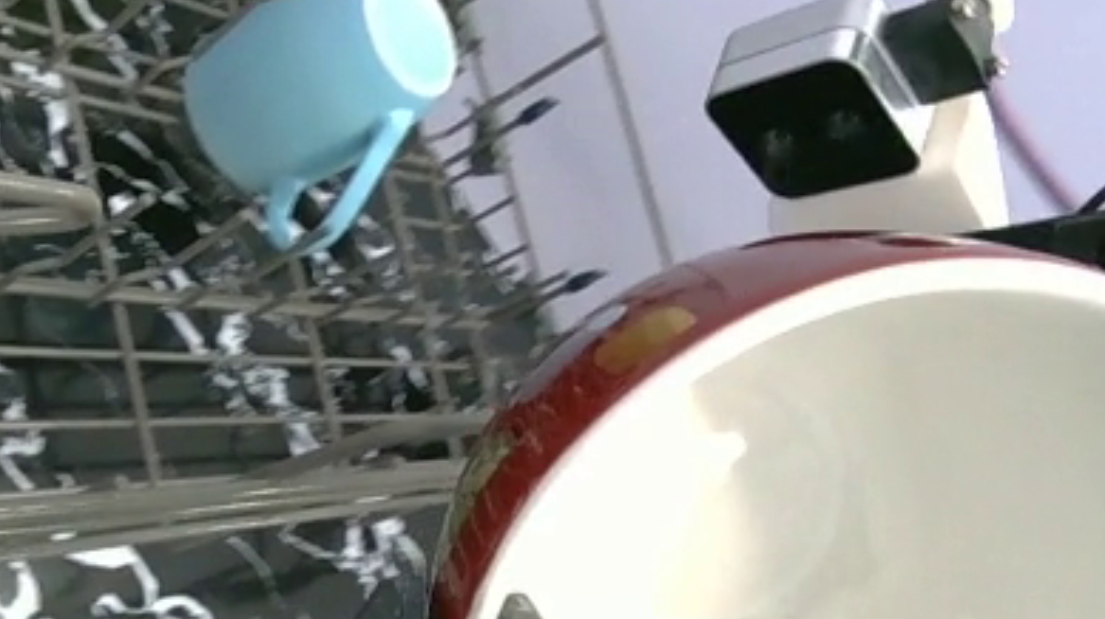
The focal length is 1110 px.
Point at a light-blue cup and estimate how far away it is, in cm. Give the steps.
Pixel: (311, 89)
Edges: (227, 174), (443, 13)
Span in pixels = √((443 - 227)² + (174 - 13)²) = 269 px
Real span ≈ 12.2 cm
Depth = focal length × real span / span in pixels = 1110 × 12.2 / 269 = 50.3 cm
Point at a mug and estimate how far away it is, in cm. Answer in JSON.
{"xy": [890, 521], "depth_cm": 17.2}
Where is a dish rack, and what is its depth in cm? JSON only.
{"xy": [38, 344], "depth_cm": 45.5}
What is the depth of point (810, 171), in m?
0.275
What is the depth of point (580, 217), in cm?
63.5
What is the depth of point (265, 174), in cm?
51.1
